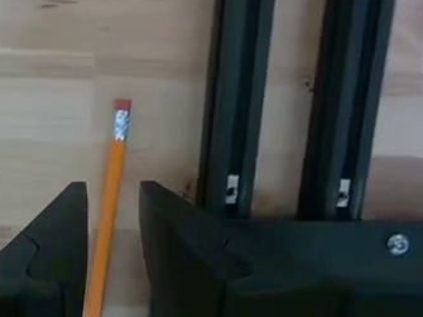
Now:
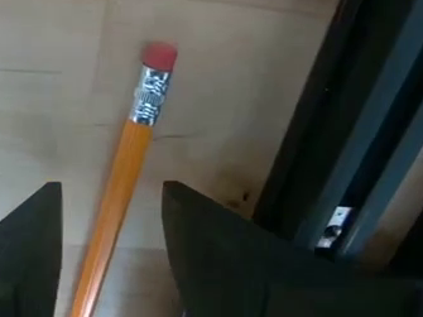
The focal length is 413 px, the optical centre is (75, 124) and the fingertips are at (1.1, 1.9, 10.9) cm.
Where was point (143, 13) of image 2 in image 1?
[113, 85]
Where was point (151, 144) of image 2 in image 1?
[126, 153]
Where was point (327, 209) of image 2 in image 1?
[224, 177]
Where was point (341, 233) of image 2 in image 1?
[237, 192]
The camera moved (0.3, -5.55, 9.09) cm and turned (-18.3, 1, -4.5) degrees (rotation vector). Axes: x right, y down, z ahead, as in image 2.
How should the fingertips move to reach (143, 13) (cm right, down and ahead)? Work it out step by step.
In image 1: (113, 85)
Lens distortion: small
Without the rotation = (113, 85) rotated by (18.3, -1, 4.5) degrees = (117, -54)
Disparity in y = -54 - 13 = -67 px
Pixels from centre = -54 - 124 = -178 px
Depth = (focal length * move down - pixels from centre * move ahead) / disparity = (413 * (-5.55) - (-178) * 9.09) / (-67) = (-2292.15 - (-1618.02)) / (-67) = -674.13 / (-67) = 10.1 cm
Right of the camera = (x - centre x) * depth / focal length = (143 - 75) * 10.1 / 413 = 1.7 cm
Down from the camera = (y - centre y) * depth / focal length = (13 - 124) * 10.1 / 413 = -2.7 cm
From the fingertips = (right, down, depth) - fingertips = (1.7, -2.7, 10.1) - (1.1, 1.9, 10.9) = (0.6, -4.6, -0.8) cm
Between the fingers? no
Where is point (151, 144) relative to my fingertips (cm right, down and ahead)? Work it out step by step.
In image 1: (126, 153)
Lens distortion: small
Without the rotation = (126, 153) rotated by (18.3, -1, 4.5) degrees = (123, 23)
Disparity in y = 23 - 144 = -121 px
Pixels from centre = 23 - 124 = -101 px
Depth = (focal length * move down - pixels from centre * move ahead) / disparity = (413 * (-5.55) - (-101) * 9.09) / (-121) = (-2292.15 - (-918.09)) / (-121) = -1374.06 / (-121) = 11.4 cm
Right of the camera = (x - centre x) * depth / focal length = (151 - 75) * 11.4 / 413 = 2.1 cm
Down from the camera = (y - centre y) * depth / focal length = (144 - 124) * 11.4 / 413 = 0.6 cm
From the fingertips = (right, down, depth) - fingertips = (2.1, 0.6, 11.4) - (1.1, 1.9, 10.9) = (1.0, -1.3, 0.5) cm
Between the fingers? maybe
